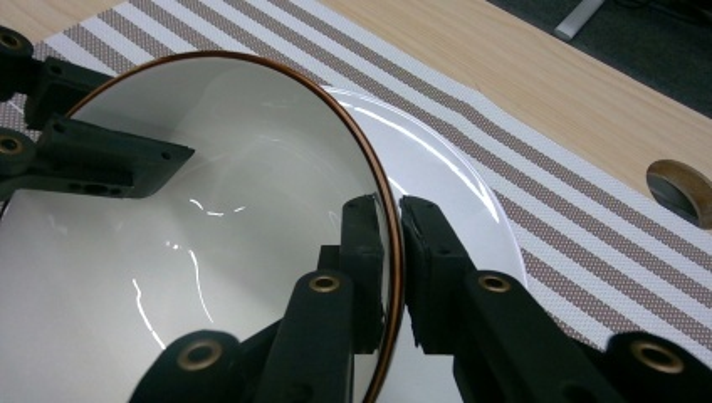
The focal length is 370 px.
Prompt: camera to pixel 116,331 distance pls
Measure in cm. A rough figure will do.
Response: It's about 13 cm away.

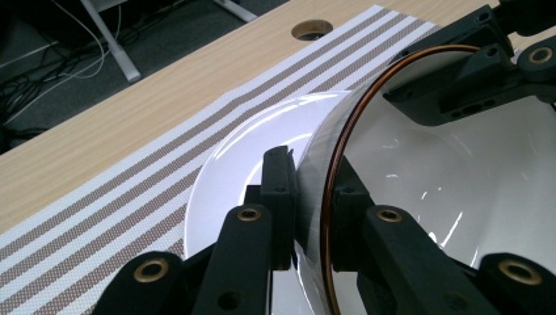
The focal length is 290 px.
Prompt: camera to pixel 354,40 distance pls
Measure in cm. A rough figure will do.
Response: It's about 31 cm away.

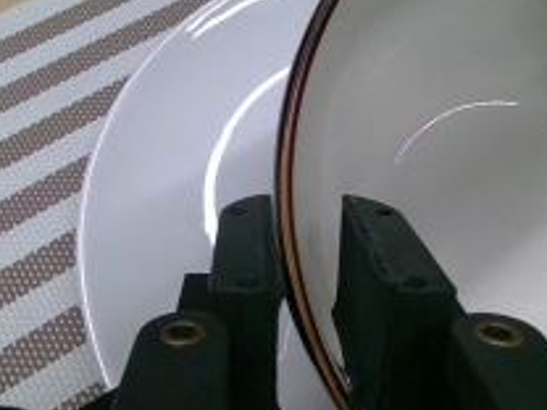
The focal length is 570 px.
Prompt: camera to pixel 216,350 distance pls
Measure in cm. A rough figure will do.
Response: It's about 6 cm away.

